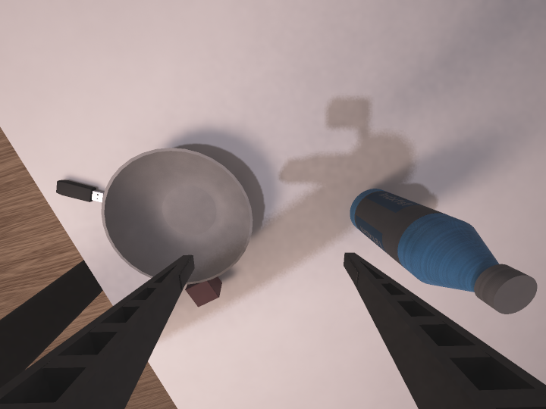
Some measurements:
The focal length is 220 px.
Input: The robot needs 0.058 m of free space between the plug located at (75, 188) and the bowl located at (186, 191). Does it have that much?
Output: no
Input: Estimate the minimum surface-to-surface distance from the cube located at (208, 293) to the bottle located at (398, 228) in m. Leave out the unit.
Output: 0.207
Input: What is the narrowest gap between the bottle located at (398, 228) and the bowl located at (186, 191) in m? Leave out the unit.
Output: 0.136
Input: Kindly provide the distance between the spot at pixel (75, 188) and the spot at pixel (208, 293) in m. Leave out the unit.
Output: 0.202
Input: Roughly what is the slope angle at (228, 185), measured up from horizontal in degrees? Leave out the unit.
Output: 52
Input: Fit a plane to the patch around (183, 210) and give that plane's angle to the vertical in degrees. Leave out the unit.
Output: 90
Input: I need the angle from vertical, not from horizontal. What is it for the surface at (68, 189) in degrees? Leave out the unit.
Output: 90
